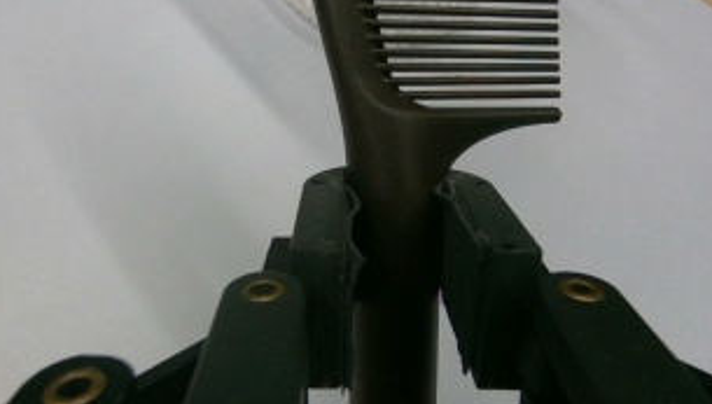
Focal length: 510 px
depth of the point at [220, 265]: 7.4 in.
the point at [22, 239] depth value: 7.2 in.
estimated depth of the point at [234, 117]: 8.6 in.
the point at [234, 117] to the point at [493, 169] straight line: 4.5 in.
viewer distance to the point at [479, 96]: 3.2 in.
the point at [493, 169] depth estimate: 8.8 in.
